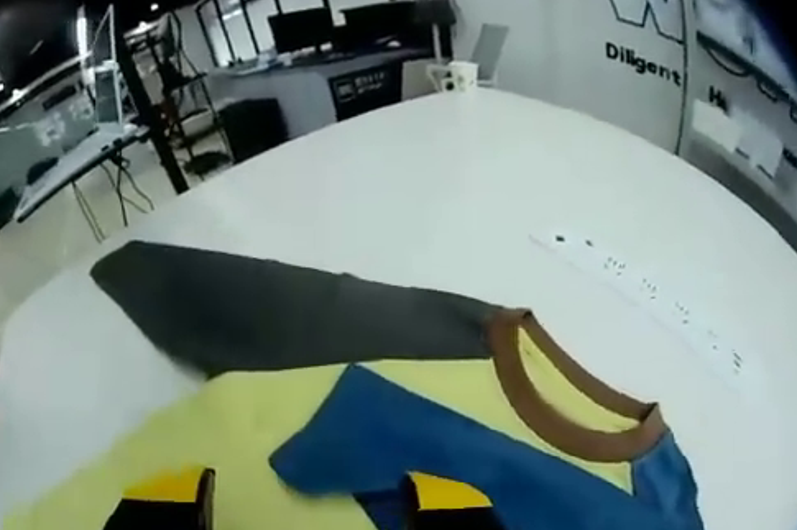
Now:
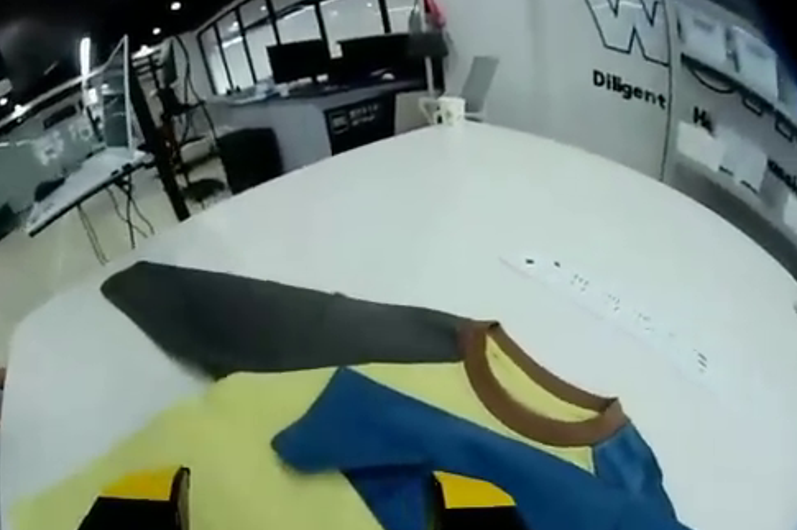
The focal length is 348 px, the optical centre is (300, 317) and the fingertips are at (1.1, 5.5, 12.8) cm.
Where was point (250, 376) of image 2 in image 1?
[247, 375]
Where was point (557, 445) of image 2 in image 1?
[595, 461]
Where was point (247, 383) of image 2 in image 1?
[244, 382]
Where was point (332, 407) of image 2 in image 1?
[341, 412]
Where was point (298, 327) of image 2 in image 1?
[302, 315]
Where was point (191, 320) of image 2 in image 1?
[185, 308]
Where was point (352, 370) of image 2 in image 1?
[364, 367]
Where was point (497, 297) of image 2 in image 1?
[522, 278]
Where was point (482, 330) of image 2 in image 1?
[514, 321]
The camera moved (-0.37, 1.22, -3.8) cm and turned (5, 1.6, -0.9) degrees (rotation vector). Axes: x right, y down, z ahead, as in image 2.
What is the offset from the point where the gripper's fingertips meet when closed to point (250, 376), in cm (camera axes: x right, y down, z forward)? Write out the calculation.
In image 1: (247, 375)
Lens distortion: small
Without the rotation = (247, 375) rotated by (-5, -1.6, 0.9) degrees = (235, 406)
Parallax in y = 406 - 376 = 30 px
Pixels from centre = 406 - 317 = 89 px
Depth = (focal length · move down - pixels from centre · move ahead) / parallax = (348 · 1.22 - 89 · (-3.8)) / 30 = (424.56 - (-338.2)) / 30 = 762.76 / 30 = 25.4 cm
Right of the camera = (x - centre x) · depth / focal length = (250 - 300) · 25.4 / 348 = -3.6 cm
Down from the camera = (y - centre y) · depth / focal length = (376 - 317) · 25.4 / 348 = 4.3 cm
Offset = (right, down, depth) - fingertips = (-3.6, 4.3, 25.4) - (1.1, 5.5, 12.8) = (-4.7, -1.2, 12.6) cm
Between the fingers? no
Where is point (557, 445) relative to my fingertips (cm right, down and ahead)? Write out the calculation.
In image 1: (595, 461)
Lens distortion: too large to triangulate
Depth ≈ 16.4 cm
Right of the camera ≈ 16.3 cm
Down from the camera ≈ 8.1 cm
Offset = (right, down, depth) - fingertips = (16.3, 8.1, 16.4) - (1.1, 5.5, 12.8) = (15.2, 2.6, 3.6) cm
Between the fingers? no
